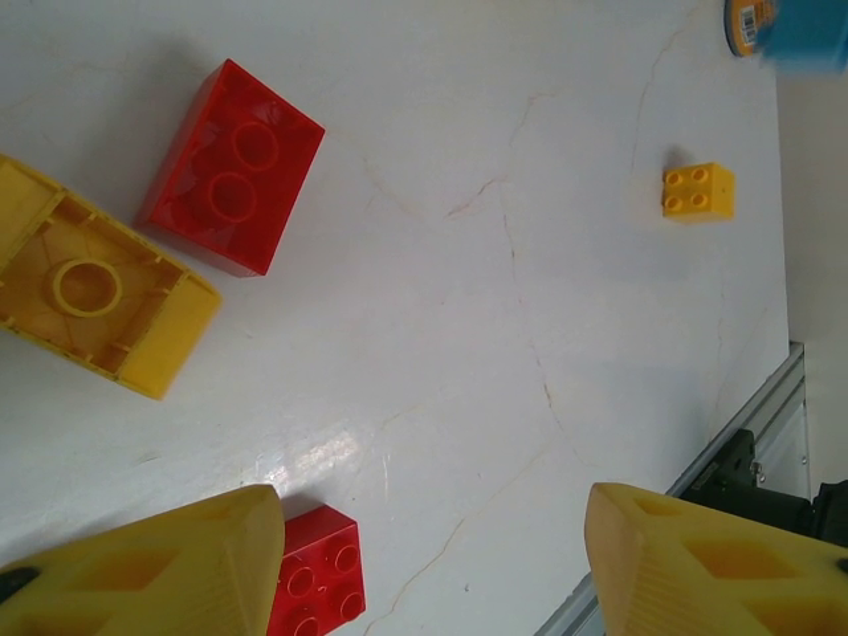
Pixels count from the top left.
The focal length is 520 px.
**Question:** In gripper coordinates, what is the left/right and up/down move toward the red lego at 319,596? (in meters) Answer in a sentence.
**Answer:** The in-plane displacement from the gripper axis to the red lego at 319,596 amounts to 0.034 meters to the left and 0.075 meters down.

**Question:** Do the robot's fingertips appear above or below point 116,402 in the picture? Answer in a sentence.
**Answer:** In the picture, the robot's fingertips are below point 116,402.

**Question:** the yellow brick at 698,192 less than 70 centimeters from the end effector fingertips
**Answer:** Yes

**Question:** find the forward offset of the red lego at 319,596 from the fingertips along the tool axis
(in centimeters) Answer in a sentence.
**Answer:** For the fingertips to be even with the red lego at 319,596, the arm must advance 3.7 centimeters.

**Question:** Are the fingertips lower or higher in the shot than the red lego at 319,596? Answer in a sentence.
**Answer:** The fingertips are higher in the shot.

